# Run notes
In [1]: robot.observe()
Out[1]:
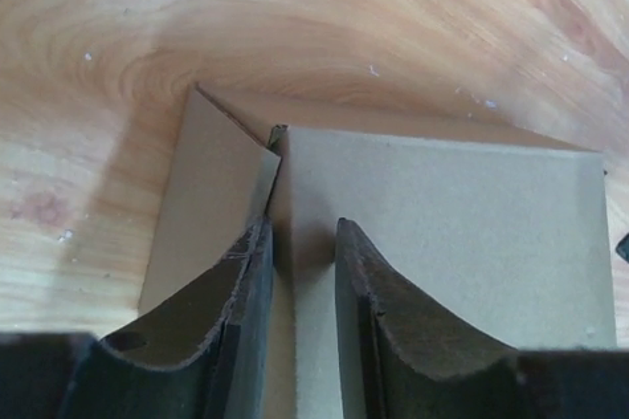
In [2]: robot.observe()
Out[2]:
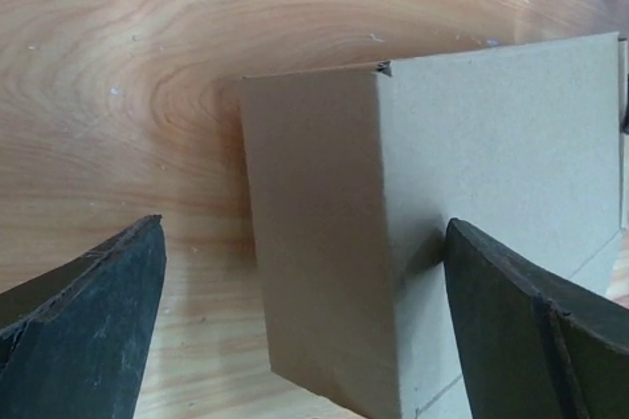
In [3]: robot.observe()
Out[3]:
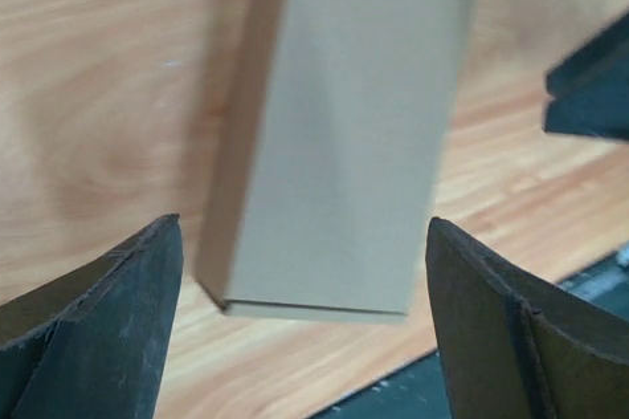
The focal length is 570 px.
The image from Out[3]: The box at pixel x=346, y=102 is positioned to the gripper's right.
